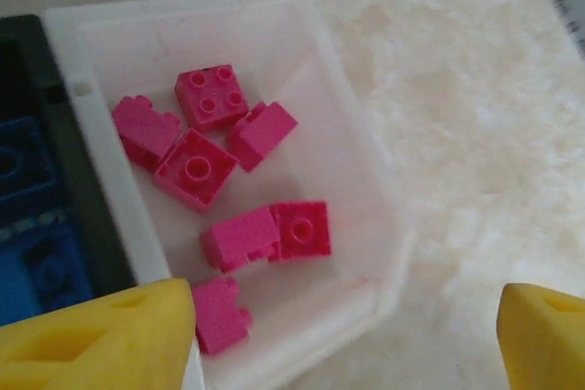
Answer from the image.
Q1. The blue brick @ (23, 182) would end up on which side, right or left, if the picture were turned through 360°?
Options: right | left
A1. left

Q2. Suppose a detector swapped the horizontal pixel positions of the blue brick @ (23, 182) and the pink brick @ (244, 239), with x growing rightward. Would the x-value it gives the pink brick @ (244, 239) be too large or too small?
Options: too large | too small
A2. too small

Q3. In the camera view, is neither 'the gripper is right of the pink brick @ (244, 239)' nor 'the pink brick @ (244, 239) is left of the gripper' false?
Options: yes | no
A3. yes

